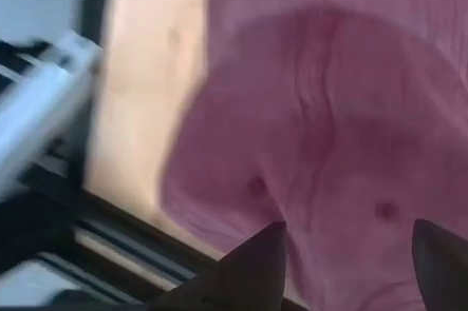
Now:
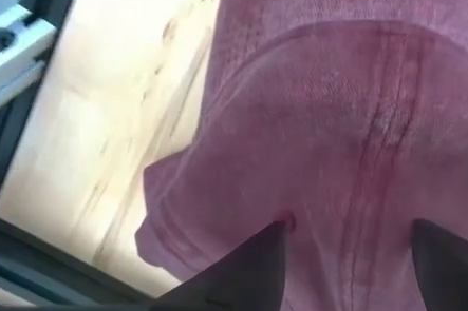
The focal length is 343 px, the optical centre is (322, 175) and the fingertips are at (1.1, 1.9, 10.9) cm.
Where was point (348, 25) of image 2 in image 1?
[277, 18]
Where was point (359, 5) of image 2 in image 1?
[286, 1]
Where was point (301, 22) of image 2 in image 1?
[250, 18]
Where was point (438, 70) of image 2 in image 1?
[346, 46]
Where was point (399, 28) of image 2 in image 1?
[316, 16]
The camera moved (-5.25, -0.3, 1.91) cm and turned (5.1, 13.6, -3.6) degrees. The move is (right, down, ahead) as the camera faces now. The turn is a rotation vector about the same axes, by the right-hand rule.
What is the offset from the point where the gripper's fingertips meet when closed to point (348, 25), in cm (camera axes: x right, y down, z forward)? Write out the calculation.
In image 1: (277, 18)
Lens distortion: small
Corrected for the turn = (277, 18) rotated by (-5.1, -13.6, 3.6) degrees = (203, 41)
Disparity in x = 203 - 348 = -145 px
Pixels from centre = 203 - 322 = -119 px
Depth = (focal length * move right - pixels from centre * move ahead) / disparity = (343 * (-5.25) - (-119) * 1.91) / (-145) = (-1800.75 - (-227.29)) / (-145) = -1573.46 / (-145) = 10.9 cm
Right of the camera = (x - centre x) * depth / focal length = (348 - 322) * 10.9 / 343 = 0.8 cm
Down from the camera = (y - centre y) * depth / focal length = (25 - 175) * 10.9 / 343 = -4.8 cm
From the fingertips = (right, down, depth) - fingertips = (0.8, -4.8, 10.9) - (1.1, 1.9, 10.9) = (-0.3, -6.7, 0.0) cm
Would closing now pinch that exact spot? no
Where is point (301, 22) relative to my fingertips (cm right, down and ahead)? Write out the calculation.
In image 1: (250, 18)
Lens distortion: small
Corrected for the turn = (250, 18) rotated by (-5.1, -13.6, 3.6) degrees = (173, 36)
Disparity in x = 173 - 301 = -128 px
Pixels from centre = 173 - 322 = -149 px
Depth = (focal length * move right - pixels from centre * move ahead) / disparity = (343 * (-5.25) - (-149) * 1.91) / (-128) = (-1800.75 - (-284.59)) / (-128) = -1516.16 / (-128) = 11.8 cm
Right of the camera = (x - centre x) * depth / focal length = (301 - 322) * 11.8 / 343 = -0.7 cm
Down from the camera = (y - centre y) * depth / focal length = (22 - 175) * 11.8 / 343 = -5.3 cm
From the fingertips = (right, down, depth) - fingertips = (-0.7, -5.3, 11.8) - (1.1, 1.9, 10.9) = (-1.8, -7.2, 0.9) cm
Would closing now pinch that exact spot? no
